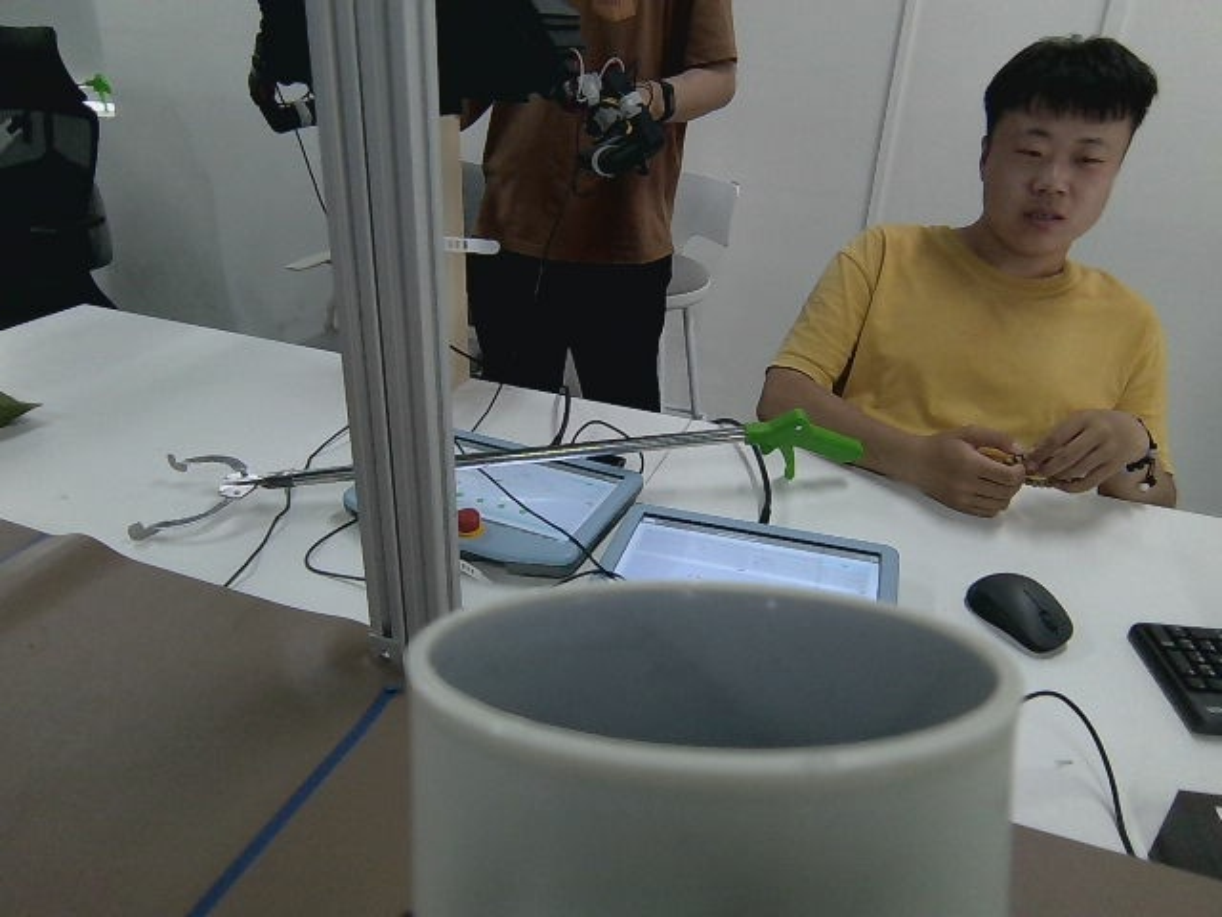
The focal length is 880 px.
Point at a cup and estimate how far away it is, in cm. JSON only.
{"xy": [638, 749], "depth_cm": 9.7}
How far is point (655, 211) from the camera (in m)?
1.604
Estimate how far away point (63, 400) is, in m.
1.287
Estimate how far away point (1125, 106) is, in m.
1.056
